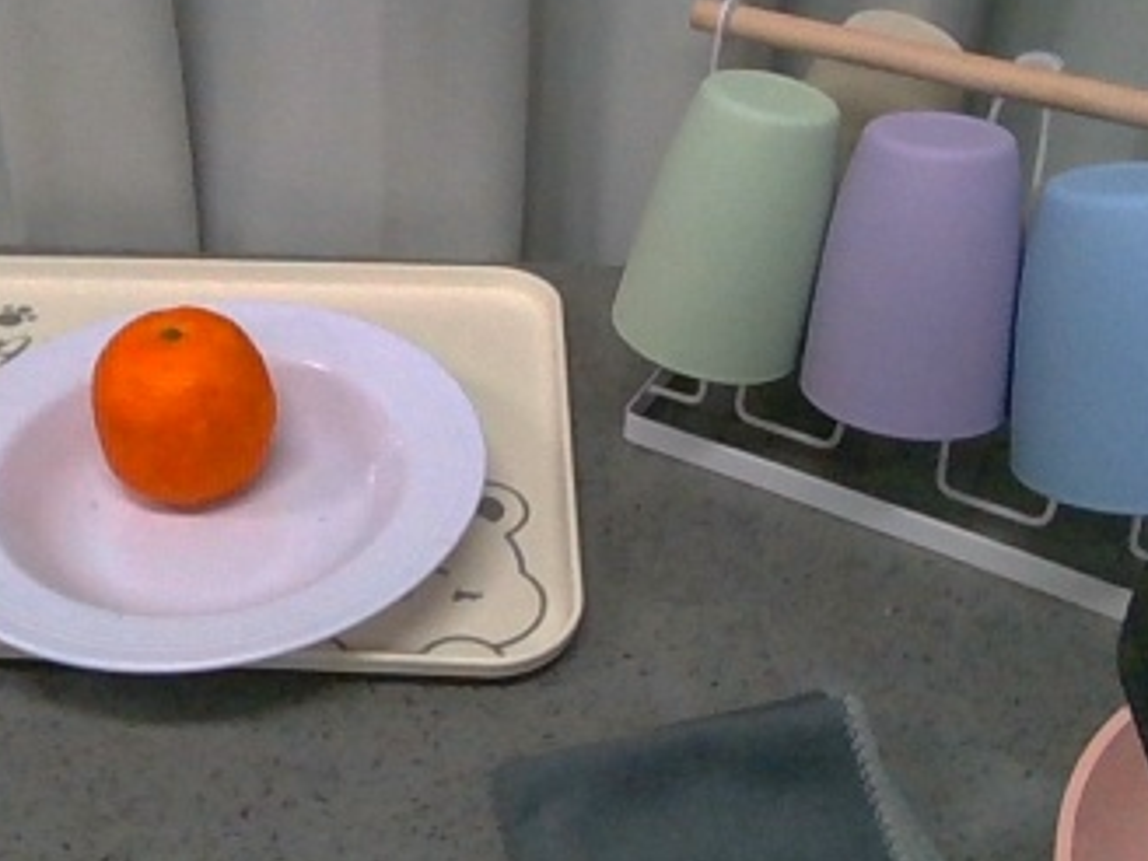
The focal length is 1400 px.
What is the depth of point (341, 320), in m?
0.640
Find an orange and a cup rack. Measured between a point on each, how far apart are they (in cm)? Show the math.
Orange: pixel (180, 379), depth ≈ 52.6 cm
Cup rack: pixel (950, 502), depth ≈ 55.0 cm
Difference across the image ≈ 30.5 cm
Depth difference = 55.0 - 52.6 = 2.4 cm
Total distance = √(difference across the image² + depth difference²) = √(30.5² + 2.4²) = 30.6 cm
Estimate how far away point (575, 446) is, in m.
0.599
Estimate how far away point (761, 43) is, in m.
0.557
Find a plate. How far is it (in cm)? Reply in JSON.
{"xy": [96, 579], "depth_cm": 52.6}
